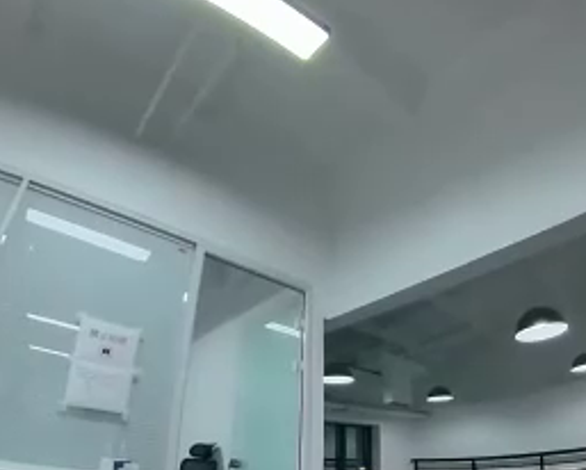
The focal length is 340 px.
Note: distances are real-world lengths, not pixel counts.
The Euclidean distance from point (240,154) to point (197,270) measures 1.187 m.
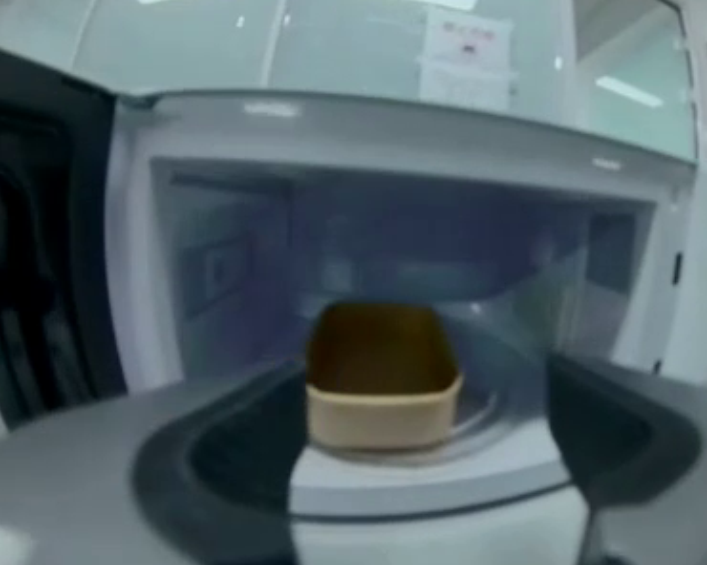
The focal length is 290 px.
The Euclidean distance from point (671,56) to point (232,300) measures 2.182 m.
